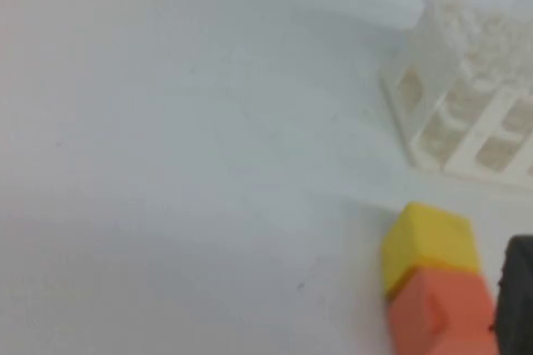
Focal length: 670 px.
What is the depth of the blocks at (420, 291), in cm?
32.9
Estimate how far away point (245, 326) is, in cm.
29.3
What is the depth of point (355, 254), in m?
0.357
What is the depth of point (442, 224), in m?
0.343
